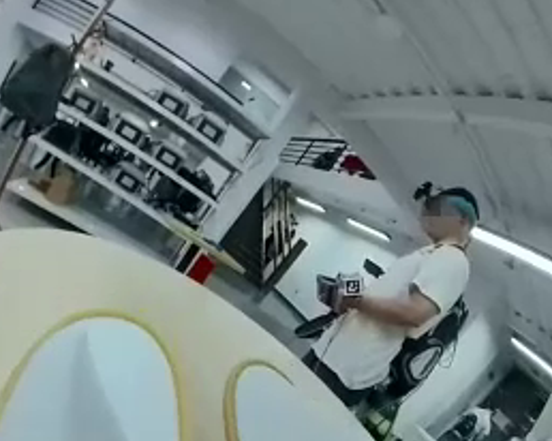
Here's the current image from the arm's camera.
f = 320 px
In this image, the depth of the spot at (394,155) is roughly 4.63 metres.
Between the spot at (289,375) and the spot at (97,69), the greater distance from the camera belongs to the spot at (97,69).
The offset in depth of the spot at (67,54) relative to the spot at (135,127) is -1.36 metres.
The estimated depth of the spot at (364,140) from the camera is 4.45 metres.
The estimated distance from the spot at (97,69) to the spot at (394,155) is 3.63 metres.
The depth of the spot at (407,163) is 4.59 metres.
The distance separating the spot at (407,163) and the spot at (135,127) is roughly 3.38 metres.
